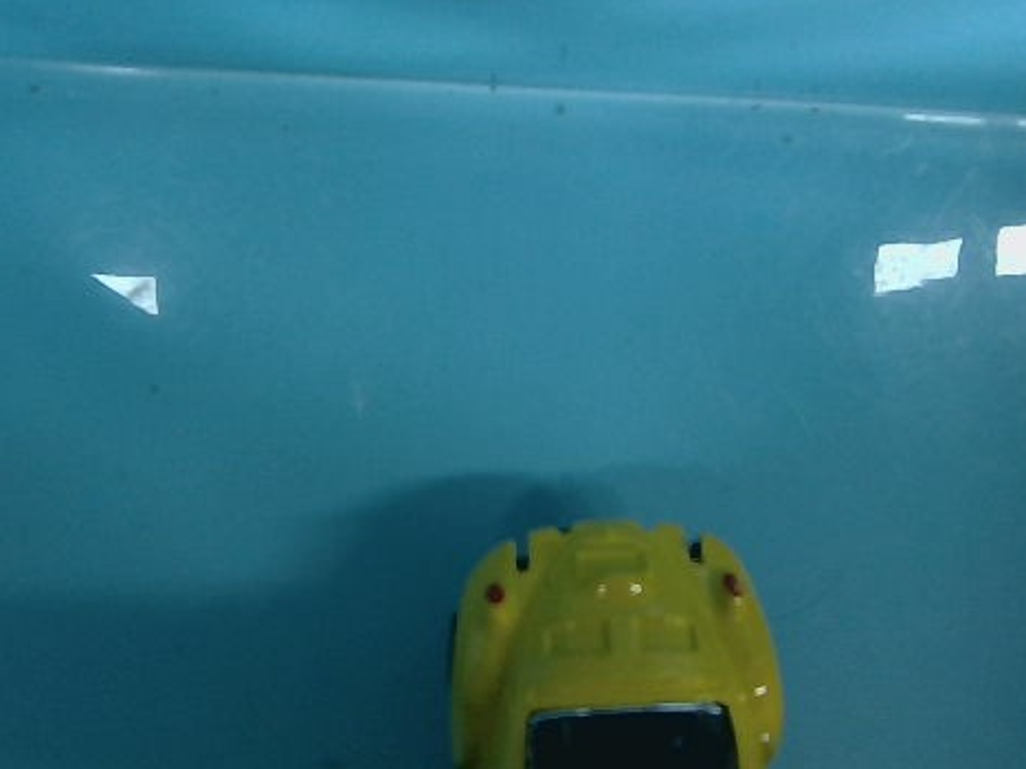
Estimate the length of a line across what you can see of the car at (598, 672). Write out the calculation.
Actual size ≈ 4.4 cm
Opposite edges: (451, 672), (778, 672)
Size in the image = 778 - 451 = 327 px
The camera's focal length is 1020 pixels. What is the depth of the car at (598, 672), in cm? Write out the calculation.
Distance = focal length × actual size / size in the image = 1020 × 4.4 / 327 = 13.7 cm
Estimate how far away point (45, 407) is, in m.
0.16
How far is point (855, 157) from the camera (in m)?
0.17
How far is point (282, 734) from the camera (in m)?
0.17
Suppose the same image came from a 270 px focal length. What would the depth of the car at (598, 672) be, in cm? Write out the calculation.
Distance = focal length × actual size / size in the image = 270 × 4.4 / 327 = 3.6 cm
